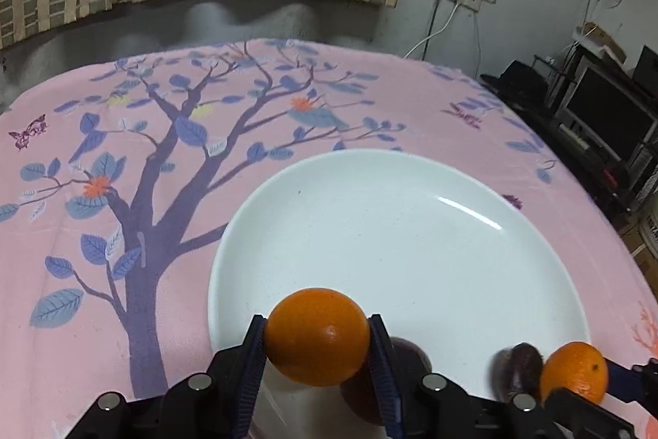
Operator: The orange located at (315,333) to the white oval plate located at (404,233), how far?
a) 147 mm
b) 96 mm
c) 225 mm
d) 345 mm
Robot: a
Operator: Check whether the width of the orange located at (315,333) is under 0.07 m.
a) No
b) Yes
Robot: b
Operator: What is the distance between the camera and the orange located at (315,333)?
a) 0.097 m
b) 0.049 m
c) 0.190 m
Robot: a
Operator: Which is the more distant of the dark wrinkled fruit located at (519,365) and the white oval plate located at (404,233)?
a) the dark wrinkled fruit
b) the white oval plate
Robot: b
